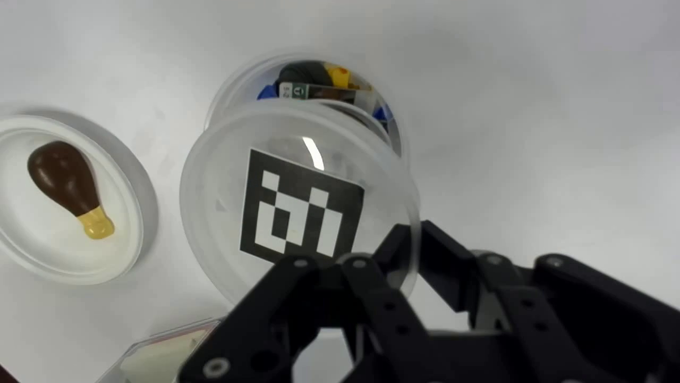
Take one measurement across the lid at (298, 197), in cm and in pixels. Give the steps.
Physical span ≈ 11.5 cm
Opposite edges: (180, 205), (416, 191)
Span in the image = √((416 - 180)² + (205 - 191)²) = 236 px
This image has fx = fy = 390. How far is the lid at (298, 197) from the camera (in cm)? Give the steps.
Distance from the camera = focal length · physical span / span in the image = 390 · 11.5 / 236 = 19.0 cm
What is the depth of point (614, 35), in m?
0.238
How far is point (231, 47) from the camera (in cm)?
27.0
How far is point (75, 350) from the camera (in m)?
0.405
